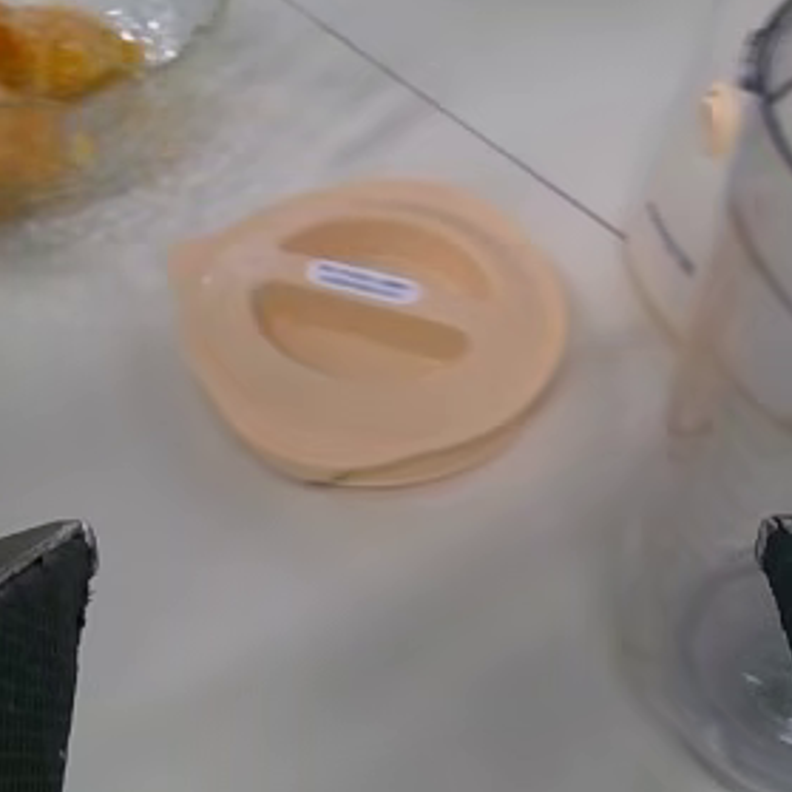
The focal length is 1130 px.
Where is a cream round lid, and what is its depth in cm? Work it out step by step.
Position in the image: (370, 327)
Edges: (196, 376), (561, 291)
Span in pixels = √((561 − 196)² + (376 − 291)²) = 375 px
Actual span ≈ 12.8 cm
Depth = focal length × actual span / span in pixels = 1130 × 12.8 / 375 = 38.6 cm
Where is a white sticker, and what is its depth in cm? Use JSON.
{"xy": [333, 273], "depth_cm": 37.8}
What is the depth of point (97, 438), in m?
0.364
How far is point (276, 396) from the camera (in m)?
0.351
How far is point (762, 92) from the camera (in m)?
0.179
